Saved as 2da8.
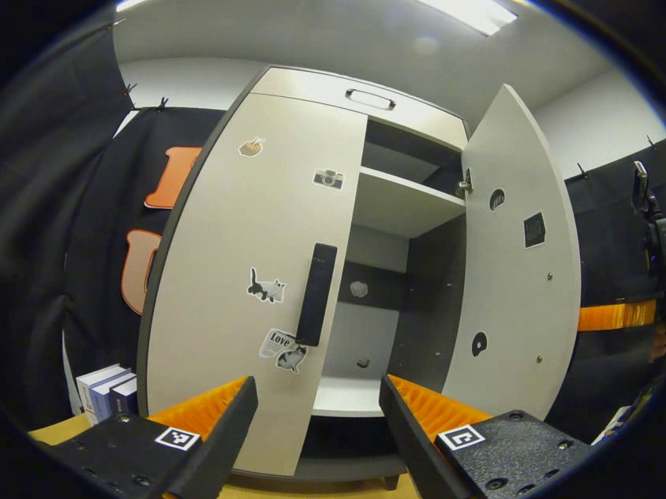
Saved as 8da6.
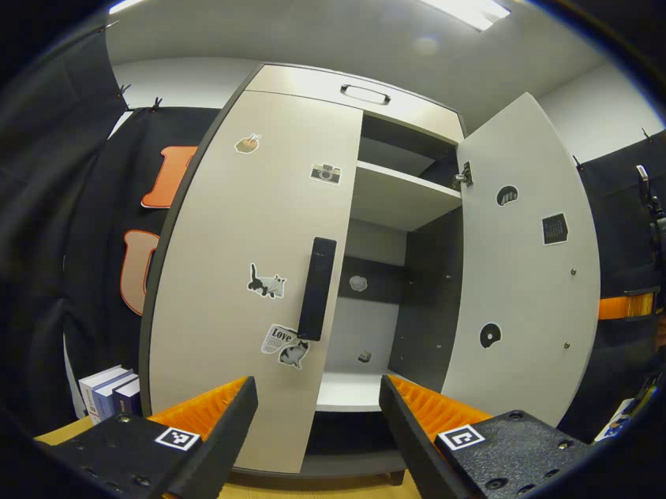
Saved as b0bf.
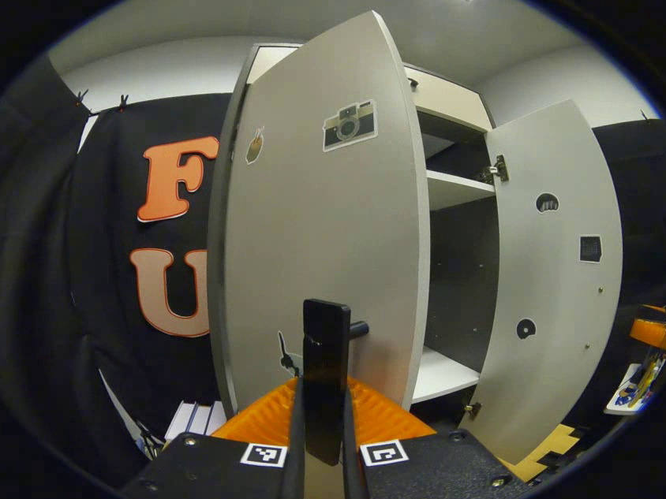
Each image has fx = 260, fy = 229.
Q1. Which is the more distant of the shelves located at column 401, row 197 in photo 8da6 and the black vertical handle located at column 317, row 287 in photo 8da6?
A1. shelves

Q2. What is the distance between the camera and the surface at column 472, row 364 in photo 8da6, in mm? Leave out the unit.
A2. 339

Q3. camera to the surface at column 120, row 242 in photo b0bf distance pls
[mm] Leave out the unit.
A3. 457

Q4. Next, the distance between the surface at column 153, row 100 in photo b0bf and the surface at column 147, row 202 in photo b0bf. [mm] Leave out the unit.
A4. 379

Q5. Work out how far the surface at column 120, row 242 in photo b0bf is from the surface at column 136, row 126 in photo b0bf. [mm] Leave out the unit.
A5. 373

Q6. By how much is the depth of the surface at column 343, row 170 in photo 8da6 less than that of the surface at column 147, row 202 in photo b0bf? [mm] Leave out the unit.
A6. 75

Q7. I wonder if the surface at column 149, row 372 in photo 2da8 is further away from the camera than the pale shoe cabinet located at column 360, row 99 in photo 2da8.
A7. no

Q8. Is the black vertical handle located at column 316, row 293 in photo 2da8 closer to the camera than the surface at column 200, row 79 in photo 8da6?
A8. yes

